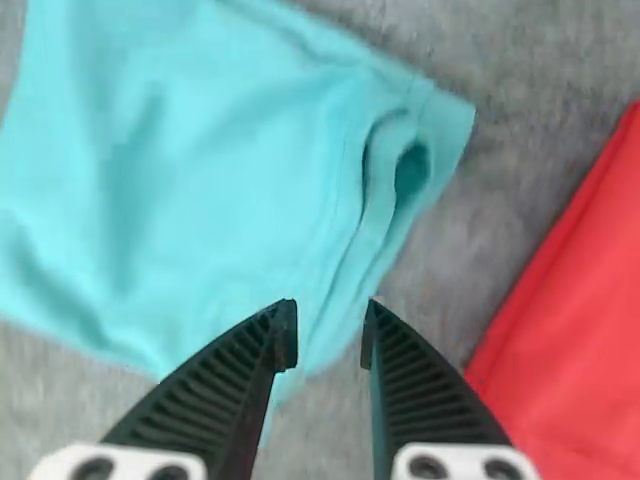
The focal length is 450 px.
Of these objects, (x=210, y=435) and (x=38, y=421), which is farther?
(x=38, y=421)

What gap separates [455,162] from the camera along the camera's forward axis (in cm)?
19.9

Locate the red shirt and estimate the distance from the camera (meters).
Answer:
(575, 341), 0.194 meters

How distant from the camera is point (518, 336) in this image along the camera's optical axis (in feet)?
0.652

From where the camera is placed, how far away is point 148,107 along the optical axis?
191mm

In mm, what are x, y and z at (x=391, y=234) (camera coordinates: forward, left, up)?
(206, -28, 3)

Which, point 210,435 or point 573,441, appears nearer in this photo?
point 210,435

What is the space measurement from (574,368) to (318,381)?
4.58 inches

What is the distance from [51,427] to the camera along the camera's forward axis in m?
0.228

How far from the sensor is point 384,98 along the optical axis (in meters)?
0.188

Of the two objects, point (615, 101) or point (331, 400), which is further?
point (331, 400)

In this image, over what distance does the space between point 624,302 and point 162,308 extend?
0.672 feet

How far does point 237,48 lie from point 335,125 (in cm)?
5.1

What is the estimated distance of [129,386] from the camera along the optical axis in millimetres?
224

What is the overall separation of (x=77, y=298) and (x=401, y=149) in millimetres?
162

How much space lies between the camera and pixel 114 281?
0.209 meters

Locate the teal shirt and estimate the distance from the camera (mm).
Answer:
[181,170], 198 mm

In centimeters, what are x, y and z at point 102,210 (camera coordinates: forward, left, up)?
(20.0, 10.1, 1.3)

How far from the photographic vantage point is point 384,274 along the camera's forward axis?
0.696ft
